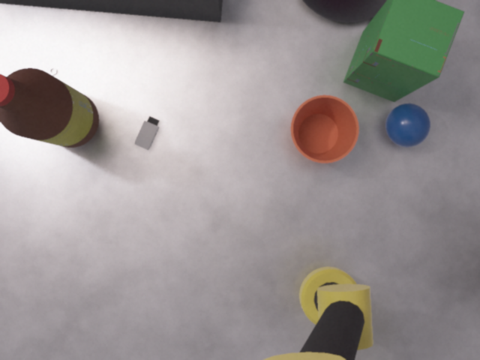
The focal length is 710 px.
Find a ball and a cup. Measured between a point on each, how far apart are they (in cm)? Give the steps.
Ball: at (408, 125), depth ~ 89.6 cm
Cup: at (325, 129), depth ~ 94.8 cm
Offset across the image ~ 9.8 cm
Depth offset = 94.8 - 89.6 = 5.2 cm
Distance = sqrt(offset across the image**2 + depth offset**2) = sqrt(9.8**2 + 5.2**2) = 11.1 cm
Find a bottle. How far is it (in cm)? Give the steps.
Location: (46, 109)
Opposite edges: (39, 141), (54, 77)
Span in the image = sqrt((54 - 39)**2 + (141 - 77)**2) = 66 px
Physical span ~ 7.3 cm
Distance = focal length * physical span / span in the image = 710 * 7.3 / 66 = 78.5 cm
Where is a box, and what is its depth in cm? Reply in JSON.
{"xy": [403, 47], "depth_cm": 73.6}
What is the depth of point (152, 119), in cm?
94.6
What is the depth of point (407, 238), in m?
0.951
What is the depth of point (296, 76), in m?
0.953
